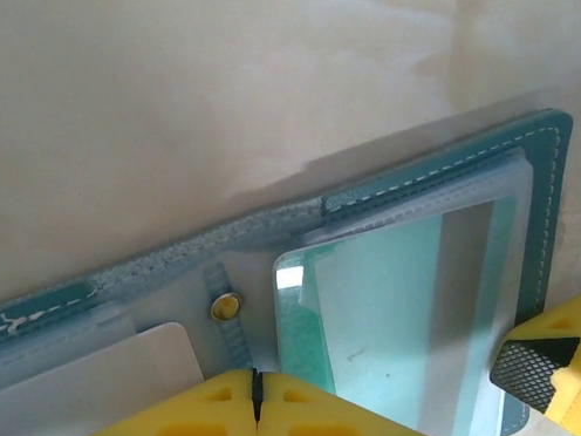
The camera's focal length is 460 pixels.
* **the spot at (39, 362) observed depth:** 0.073m
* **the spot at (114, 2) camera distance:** 0.063m
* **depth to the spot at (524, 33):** 0.093m
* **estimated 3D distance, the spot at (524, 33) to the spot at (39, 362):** 0.108m
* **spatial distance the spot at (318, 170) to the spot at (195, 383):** 0.048m
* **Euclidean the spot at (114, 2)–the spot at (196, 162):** 0.027m
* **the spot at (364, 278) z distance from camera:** 0.091m
